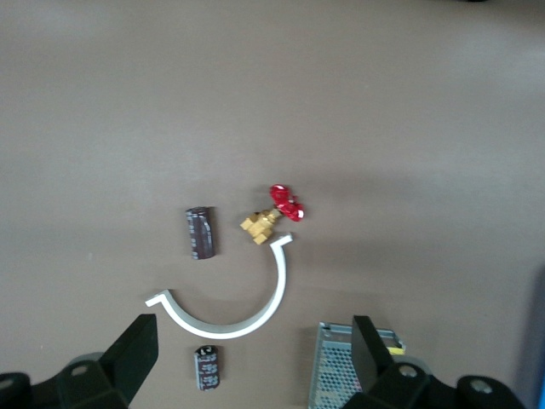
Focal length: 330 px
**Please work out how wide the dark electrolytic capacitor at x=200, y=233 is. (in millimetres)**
25 millimetres

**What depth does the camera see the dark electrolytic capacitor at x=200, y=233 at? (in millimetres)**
399 millimetres

